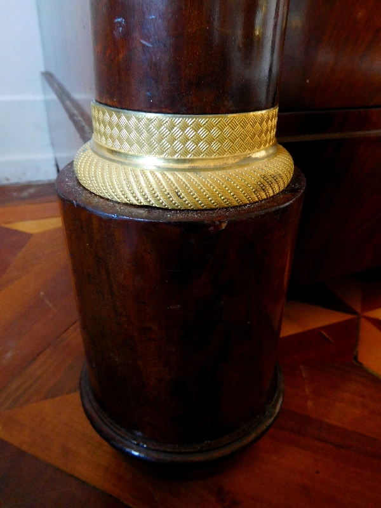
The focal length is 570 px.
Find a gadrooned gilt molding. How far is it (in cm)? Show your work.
Pixel: (183, 159)
Opposite edges: (76, 155), (291, 161)
Apparent span = sqrt((291 - 76)^2 + (161 - 155)^2) = 215 px
Physical span: about 9.9 cm
Distance = focal length * physical span / apparent span = 570 * 9.9 / 215 = 26.2 cm
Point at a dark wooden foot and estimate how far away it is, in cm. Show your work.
Pixel: (179, 318)
Opposite edges: (174, 211), (187, 460)
Apparent span = sqrt((187 - 174)^2 + (460 - 211)^2) = 249 px
Physical span: about 12.4 cm
Distance = focal length * physical span / apparent span = 570 * 12.4 / 249 = 28.4 cm
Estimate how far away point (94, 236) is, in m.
0.27
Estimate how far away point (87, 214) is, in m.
0.26
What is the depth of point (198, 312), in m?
0.27
